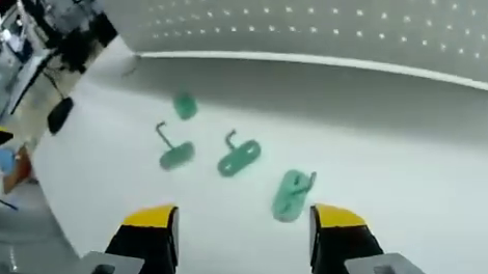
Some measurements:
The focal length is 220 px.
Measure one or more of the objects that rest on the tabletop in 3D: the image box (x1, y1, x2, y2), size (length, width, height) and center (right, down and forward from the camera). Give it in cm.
small green plastic piece: [218, 130, 261, 176]; [3.9, 3.1, 1.7]; [-0.2, 2.1, 20.9] cm

